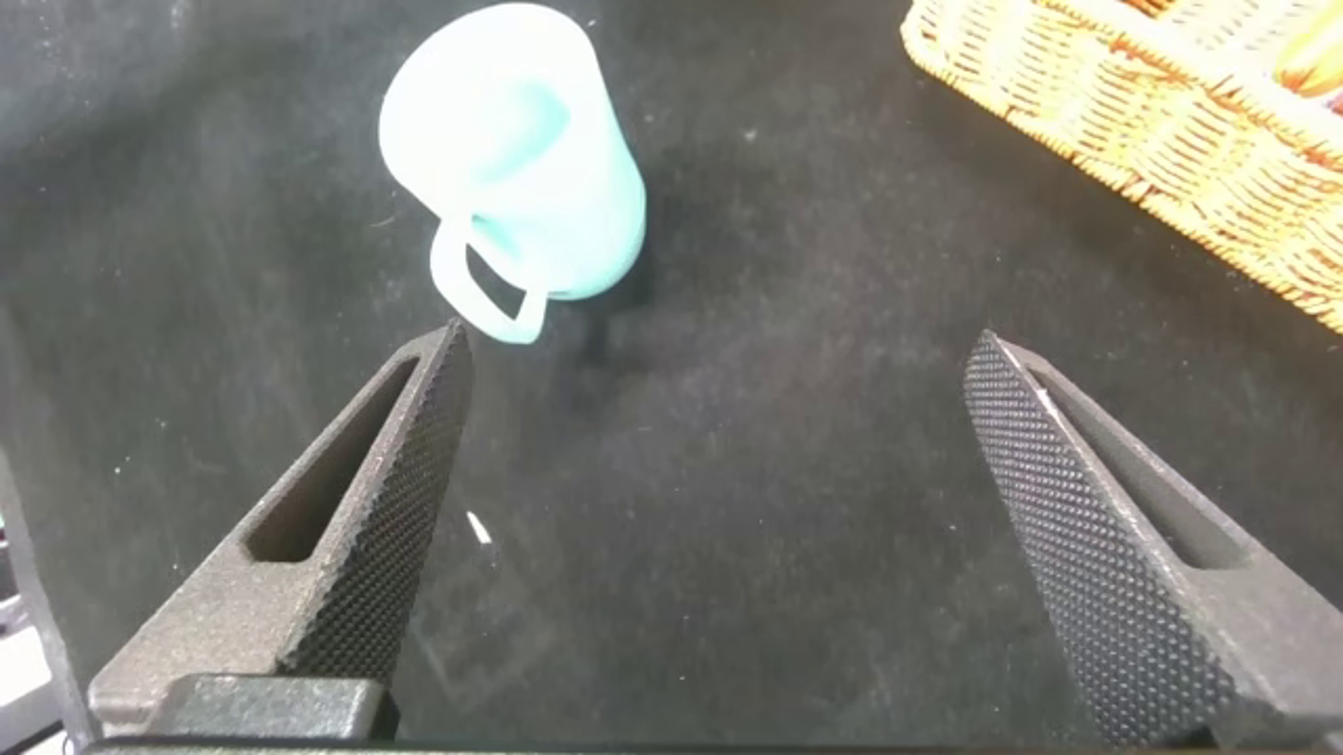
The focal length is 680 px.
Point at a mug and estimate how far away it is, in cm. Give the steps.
Pixel: (500, 139)
Endpoints: (428, 207), (619, 130)
Span in pixels = √((619 − 428)² + (207 − 130)²) = 206 px
True span ≈ 7.3 cm
Depth = focal length × true span / span in pixels = 680 × 7.3 / 206 = 24.1 cm
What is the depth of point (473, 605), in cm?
26.9
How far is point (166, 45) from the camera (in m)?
0.43
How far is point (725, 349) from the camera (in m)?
0.28
